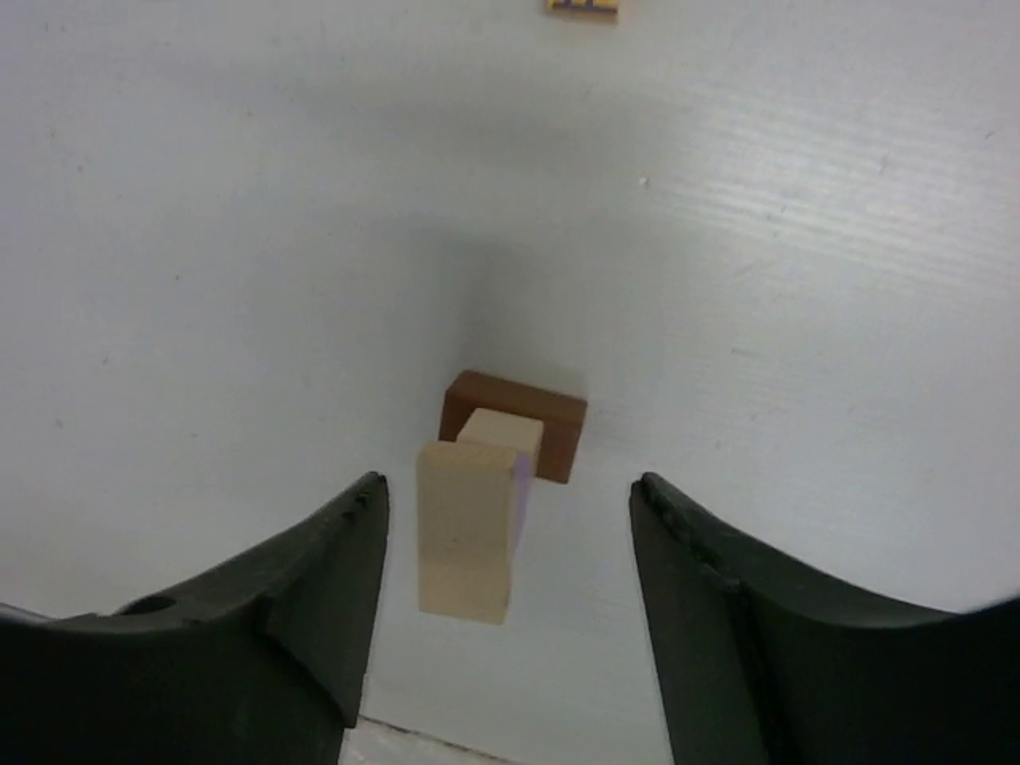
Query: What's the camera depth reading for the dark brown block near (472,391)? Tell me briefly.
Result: Somewhere near 26.9 cm.
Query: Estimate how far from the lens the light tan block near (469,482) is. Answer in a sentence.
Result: It's roughly 19.2 cm from the lens.
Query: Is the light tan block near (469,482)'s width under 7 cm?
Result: Yes.
